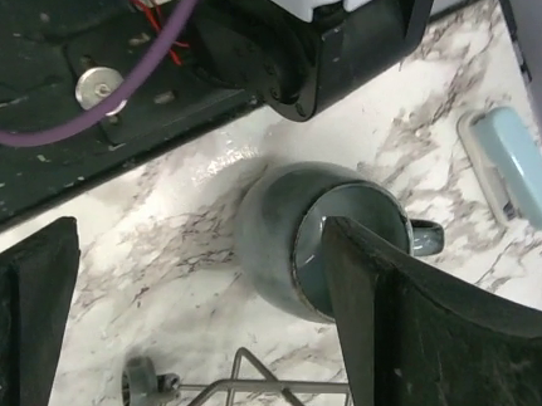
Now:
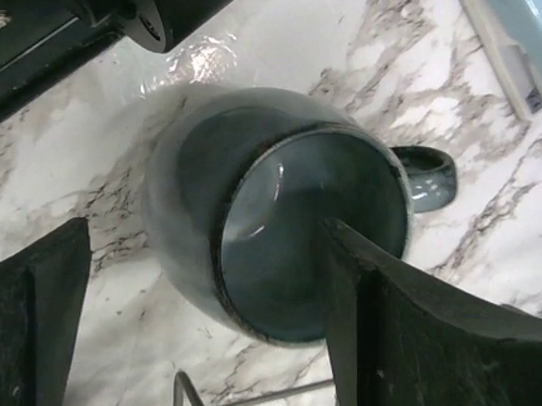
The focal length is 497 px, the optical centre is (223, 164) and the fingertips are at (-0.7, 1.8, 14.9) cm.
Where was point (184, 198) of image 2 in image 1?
[276, 213]
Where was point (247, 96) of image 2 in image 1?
[312, 164]
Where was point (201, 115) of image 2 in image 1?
[282, 172]
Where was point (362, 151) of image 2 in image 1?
[384, 203]
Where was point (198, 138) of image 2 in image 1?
[282, 183]
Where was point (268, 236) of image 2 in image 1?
[318, 263]
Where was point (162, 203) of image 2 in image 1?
[254, 222]
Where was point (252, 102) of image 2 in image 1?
[316, 167]
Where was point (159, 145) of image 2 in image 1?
[249, 191]
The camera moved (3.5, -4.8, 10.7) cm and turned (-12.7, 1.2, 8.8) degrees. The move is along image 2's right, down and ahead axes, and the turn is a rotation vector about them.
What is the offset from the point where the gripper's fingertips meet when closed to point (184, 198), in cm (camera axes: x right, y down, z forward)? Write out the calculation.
Match in image 1: (276, 213)
Lens distortion: small
Corrected for the turn = (276, 213) rotated by (12.7, -1.2, -8.8) degrees = (264, 95)
Disparity in y = 95 - 198 = -103 px
Pixels from centre = 95 - 164 = -69 px
Depth = (focal length · move down - pixels from centre · move ahead) / disparity = (497 · (-4.8) - (-69) · 10.7) / (-103) = (-2385.6 - (-738.3)) / (-103) = -1647.3 / (-103) = 16.0 cm
Right of the camera = (x - centre x) · depth / focal length = (184 - 223) · 16.0 / 497 = -1.3 cm
Down from the camera = (y - centre y) · depth / focal length = (198 - 164) · 16.0 / 497 = 1.1 cm
From the fingertips = (right, down, depth) - fingertips = (-1.3, 1.1, 16.0) - (-0.7, 1.8, 14.9) = (-0.6, -0.7, 1.1) cm
Is that point where the fingertips would close? maybe
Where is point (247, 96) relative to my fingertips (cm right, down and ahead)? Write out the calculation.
Match in image 1: (312, 164)
Lens distortion: small
Corrected for the turn = (312, 164) rotated by (12.7, -1.2, -8.8) degrees = (294, 39)
Disparity in y = 39 - 96 = -57 px
Pixels from centre = 39 - 164 = -125 px
Depth = (focal length · move down - pixels from centre · move ahead) / disparity = (497 · (-4.8) - (-125) · 10.7) / (-57) = (-2385.6 - (-1337.5)) / (-57) = -1048.1 / (-57) = 18.4 cm
Right of the camera = (x - centre x) · depth / focal length = (247 - 223) · 18.4 / 497 = 0.9 cm
Down from the camera = (y - centre y) · depth / focal length = (96 - 164) · 18.4 / 497 = -2.5 cm
From the fingertips = (right, down, depth) - fingertips = (0.9, -2.5, 18.4) - (-0.7, 1.8, 14.9) = (1.6, -4.3, 3.5) cm
Is that point where the fingertips would close? no
